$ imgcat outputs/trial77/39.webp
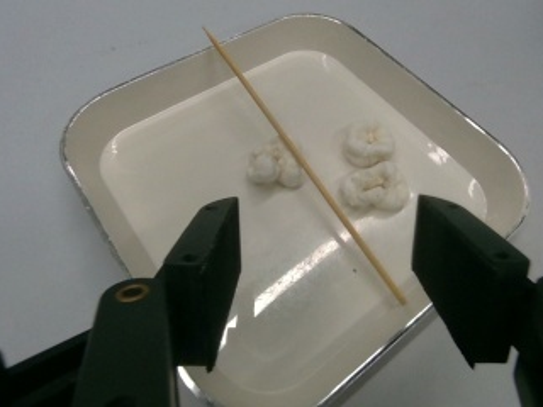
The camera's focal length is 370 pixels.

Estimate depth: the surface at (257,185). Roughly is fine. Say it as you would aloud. One hundred sixty-one millimetres.
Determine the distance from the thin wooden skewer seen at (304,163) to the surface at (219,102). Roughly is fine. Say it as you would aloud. Fifty-seven millimetres.
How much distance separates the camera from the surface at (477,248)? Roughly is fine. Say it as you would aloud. Seventy millimetres.
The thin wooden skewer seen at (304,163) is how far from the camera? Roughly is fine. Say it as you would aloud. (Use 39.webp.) One hundred sixty millimetres.
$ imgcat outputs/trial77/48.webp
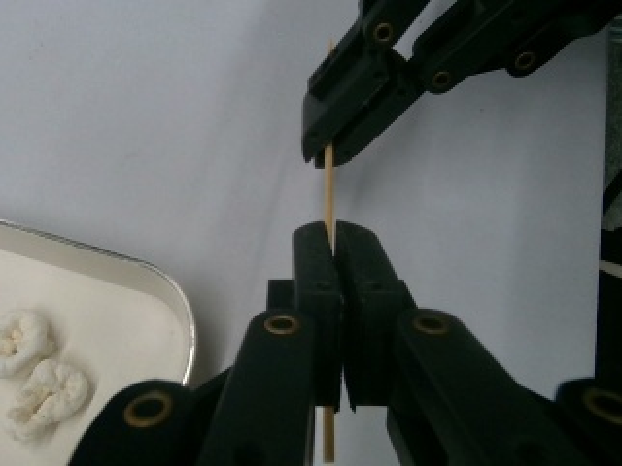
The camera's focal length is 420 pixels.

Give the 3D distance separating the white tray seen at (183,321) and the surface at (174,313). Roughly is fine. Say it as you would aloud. Eight millimetres.
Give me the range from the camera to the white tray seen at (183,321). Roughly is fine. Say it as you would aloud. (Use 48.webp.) One hundred forty-six millimetres.
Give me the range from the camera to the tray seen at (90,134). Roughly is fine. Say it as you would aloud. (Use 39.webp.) One hundred sixty-two millimetres.
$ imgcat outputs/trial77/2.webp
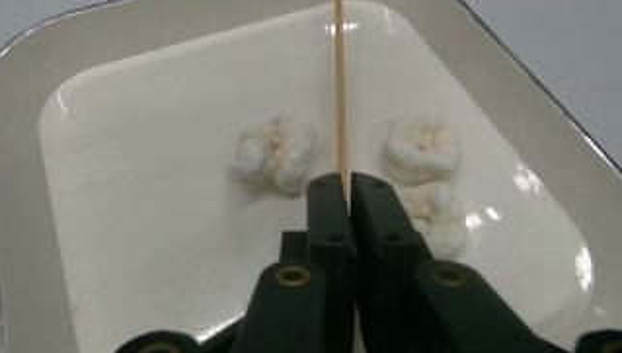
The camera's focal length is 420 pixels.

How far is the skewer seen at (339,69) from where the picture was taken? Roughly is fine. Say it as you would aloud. One hundred forty-six millimetres.
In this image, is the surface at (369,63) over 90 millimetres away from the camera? Yes.
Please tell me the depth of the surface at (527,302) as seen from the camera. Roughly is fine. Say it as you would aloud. One hundred eleven millimetres.
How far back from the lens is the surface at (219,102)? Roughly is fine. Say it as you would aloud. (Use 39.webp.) One hundred eighty-five millimetres.
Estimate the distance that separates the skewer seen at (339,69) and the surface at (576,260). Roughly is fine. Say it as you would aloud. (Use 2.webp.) Ninety-two millimetres.
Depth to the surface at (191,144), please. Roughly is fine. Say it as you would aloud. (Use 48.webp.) One hundred eighty-two millimetres.
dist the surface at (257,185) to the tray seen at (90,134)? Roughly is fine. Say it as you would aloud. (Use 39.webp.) Seventy-five millimetres.
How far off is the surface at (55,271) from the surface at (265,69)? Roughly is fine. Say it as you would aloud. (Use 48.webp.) One hundred twenty-six millimetres.
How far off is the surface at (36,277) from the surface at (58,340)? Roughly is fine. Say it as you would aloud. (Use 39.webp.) Twenty-seven millimetres.
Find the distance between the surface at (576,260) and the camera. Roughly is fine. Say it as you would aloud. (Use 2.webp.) One hundred seventeen millimetres.
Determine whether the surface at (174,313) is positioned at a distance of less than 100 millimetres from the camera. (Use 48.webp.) No.
